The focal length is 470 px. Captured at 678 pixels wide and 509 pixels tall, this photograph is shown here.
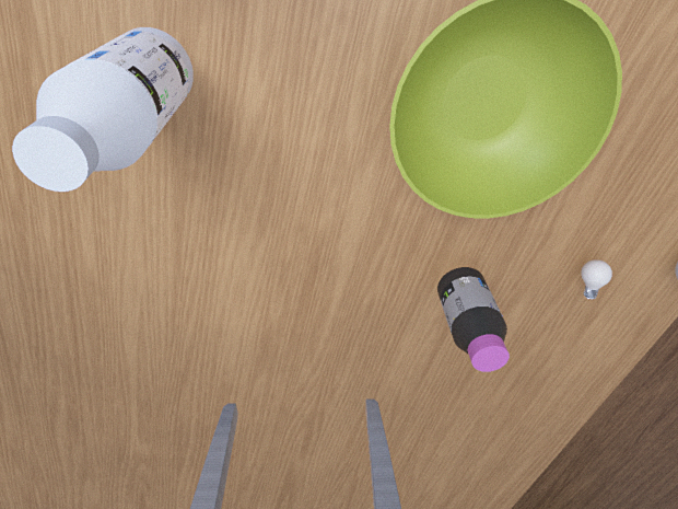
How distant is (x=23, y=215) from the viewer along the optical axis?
394 millimetres

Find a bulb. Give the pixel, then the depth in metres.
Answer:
(595, 277), 0.428 metres

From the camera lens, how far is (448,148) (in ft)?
1.208

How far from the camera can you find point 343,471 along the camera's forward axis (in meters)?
0.633

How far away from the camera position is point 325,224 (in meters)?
0.411

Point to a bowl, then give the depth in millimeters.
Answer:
(505, 104), 353 millimeters

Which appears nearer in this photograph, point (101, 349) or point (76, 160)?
point (76, 160)

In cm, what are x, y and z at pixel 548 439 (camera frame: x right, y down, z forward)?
(27.4, 24.1, 61.0)

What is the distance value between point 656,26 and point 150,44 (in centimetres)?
34.2

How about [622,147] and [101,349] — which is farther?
[101,349]

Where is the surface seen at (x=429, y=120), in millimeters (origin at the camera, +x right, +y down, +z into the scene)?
(68, -101, 355)

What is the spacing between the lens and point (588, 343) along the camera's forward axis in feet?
1.673

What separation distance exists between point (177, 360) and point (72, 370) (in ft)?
0.371

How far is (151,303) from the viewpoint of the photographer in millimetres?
453

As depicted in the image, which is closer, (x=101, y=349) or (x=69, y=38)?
(x=69, y=38)

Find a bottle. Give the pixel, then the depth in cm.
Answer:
[104, 108], 22.2 cm

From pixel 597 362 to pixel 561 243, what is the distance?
7.30 inches

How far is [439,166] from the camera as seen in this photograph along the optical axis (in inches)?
14.35

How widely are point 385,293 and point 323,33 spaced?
0.240 meters

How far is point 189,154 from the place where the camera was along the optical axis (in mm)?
369
